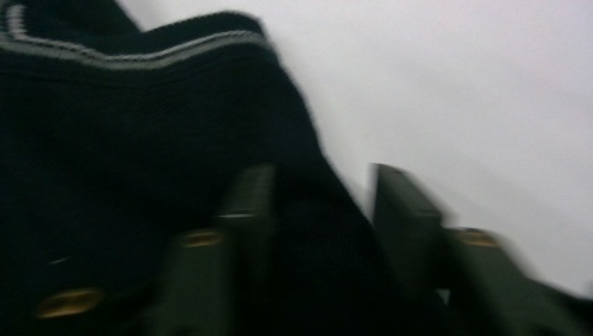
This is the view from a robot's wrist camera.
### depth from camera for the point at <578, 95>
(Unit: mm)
Approximately 131 mm.

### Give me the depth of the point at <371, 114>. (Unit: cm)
The point at <371, 114> sits about 13.3 cm away.

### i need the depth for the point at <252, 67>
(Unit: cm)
Roughly 13.2 cm from the viewpoint.

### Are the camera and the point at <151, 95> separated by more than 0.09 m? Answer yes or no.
yes

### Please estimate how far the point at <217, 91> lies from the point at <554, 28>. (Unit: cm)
roughly 16.3 cm

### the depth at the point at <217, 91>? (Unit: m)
That's 0.126 m.

